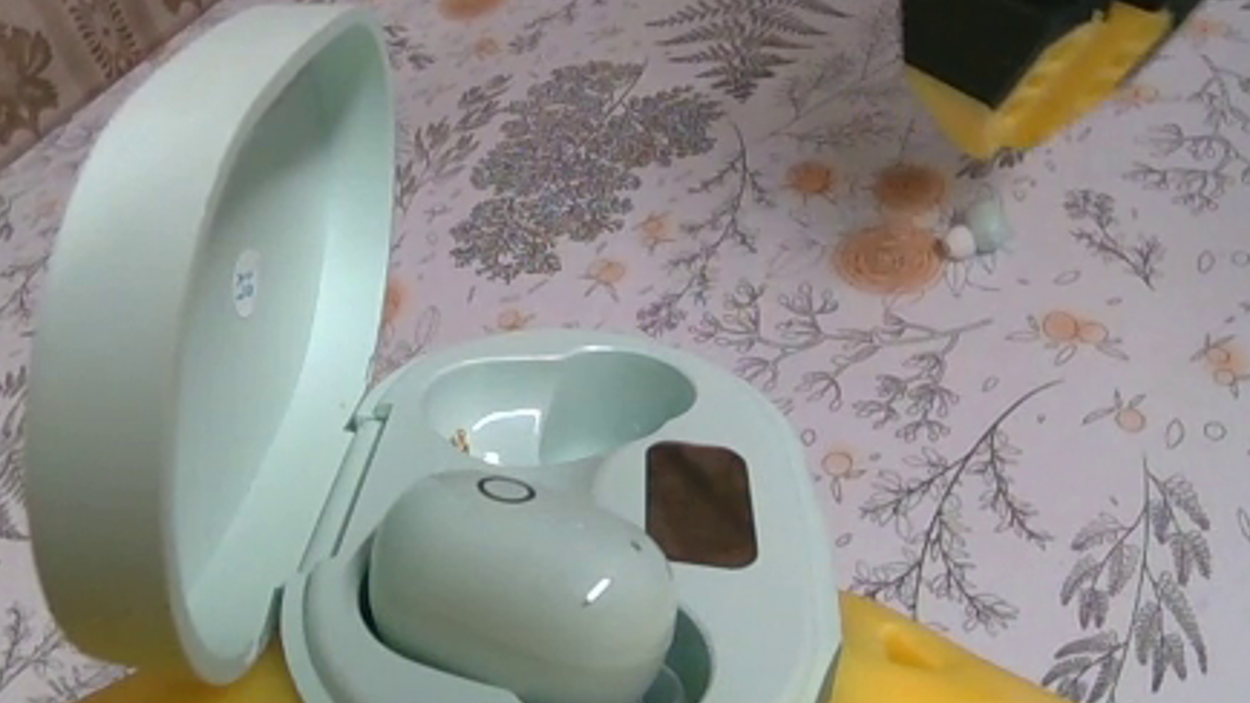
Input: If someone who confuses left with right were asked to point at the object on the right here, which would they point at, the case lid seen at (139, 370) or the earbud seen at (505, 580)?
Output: the case lid
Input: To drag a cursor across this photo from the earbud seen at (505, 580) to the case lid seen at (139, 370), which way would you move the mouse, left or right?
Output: left
